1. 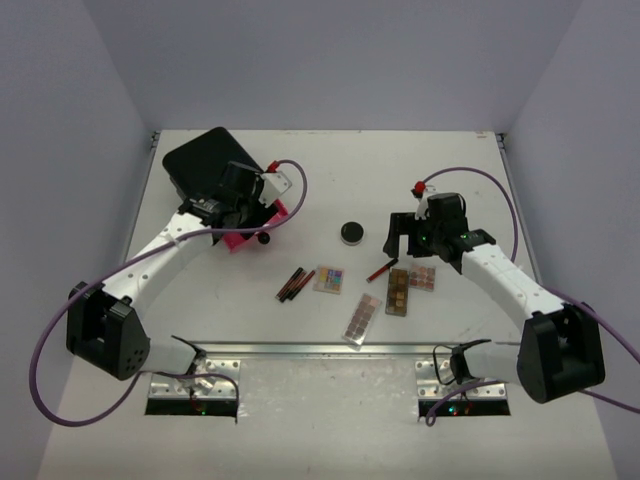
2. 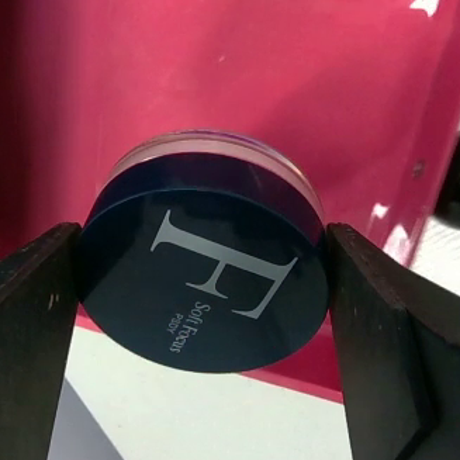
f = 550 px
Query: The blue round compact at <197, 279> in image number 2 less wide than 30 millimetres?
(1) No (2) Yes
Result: 1
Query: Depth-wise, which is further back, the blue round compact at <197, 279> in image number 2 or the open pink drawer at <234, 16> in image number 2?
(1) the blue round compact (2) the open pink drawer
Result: 2
